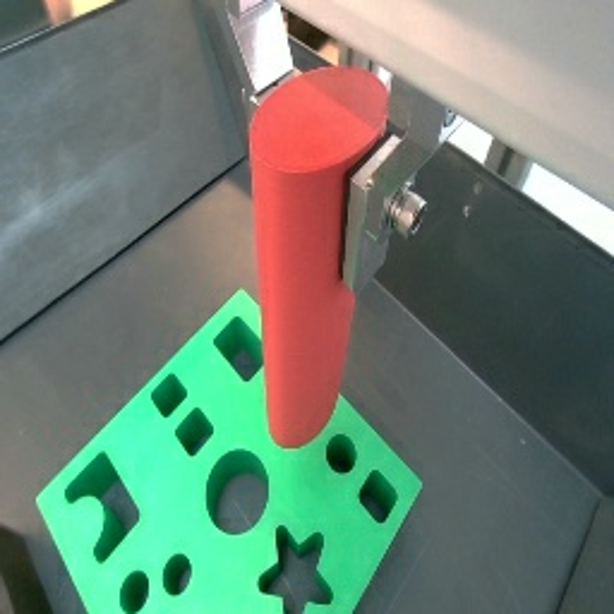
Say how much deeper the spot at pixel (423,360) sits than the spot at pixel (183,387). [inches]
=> 2.7 inches
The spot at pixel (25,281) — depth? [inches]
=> 17.1 inches
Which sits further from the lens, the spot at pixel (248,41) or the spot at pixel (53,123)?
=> the spot at pixel (53,123)
